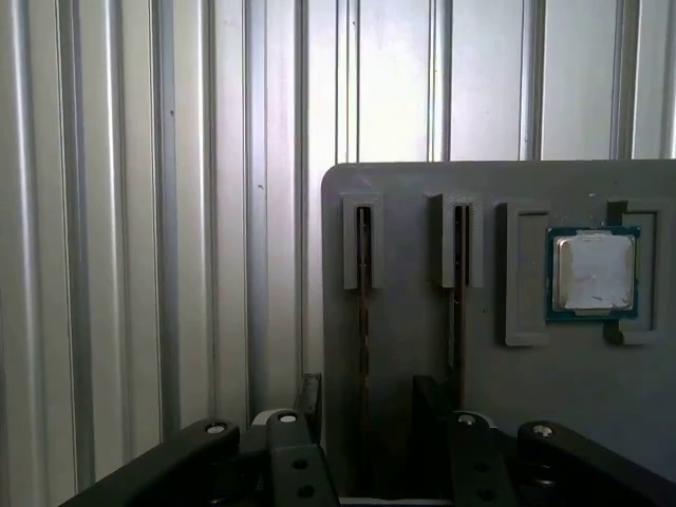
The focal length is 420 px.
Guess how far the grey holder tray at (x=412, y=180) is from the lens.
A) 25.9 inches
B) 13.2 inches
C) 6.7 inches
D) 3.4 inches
C)
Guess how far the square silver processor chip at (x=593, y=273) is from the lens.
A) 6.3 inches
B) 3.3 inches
A)
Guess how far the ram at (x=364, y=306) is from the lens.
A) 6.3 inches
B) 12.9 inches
A)
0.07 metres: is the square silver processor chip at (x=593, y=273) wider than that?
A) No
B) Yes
A)
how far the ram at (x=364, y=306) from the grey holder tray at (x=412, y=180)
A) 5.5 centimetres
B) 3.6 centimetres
A)
